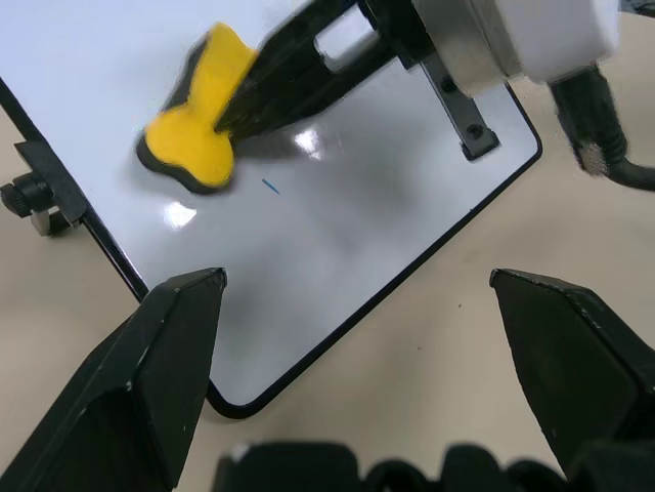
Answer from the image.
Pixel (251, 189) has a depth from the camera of 17 cm.
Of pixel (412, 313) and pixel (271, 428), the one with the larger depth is pixel (412, 313).
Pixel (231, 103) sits 15 cm from the camera.
